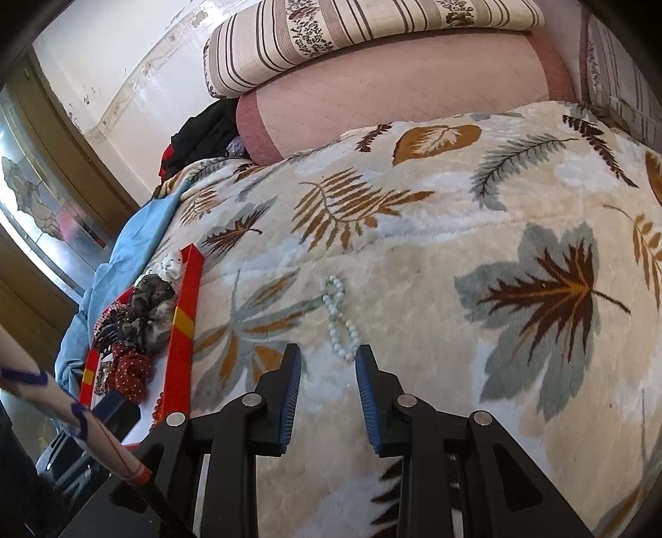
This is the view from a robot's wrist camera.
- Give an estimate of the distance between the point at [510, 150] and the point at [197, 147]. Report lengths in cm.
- I get 77.4 cm.
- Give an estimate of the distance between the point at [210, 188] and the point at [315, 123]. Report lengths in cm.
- I get 28.3 cm.
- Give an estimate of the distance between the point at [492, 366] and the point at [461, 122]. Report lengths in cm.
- I get 38.6 cm.
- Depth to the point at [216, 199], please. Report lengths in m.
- 0.482 m or so.
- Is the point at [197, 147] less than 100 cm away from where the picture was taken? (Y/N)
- Y
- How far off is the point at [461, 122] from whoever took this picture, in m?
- Looks like 0.309 m.
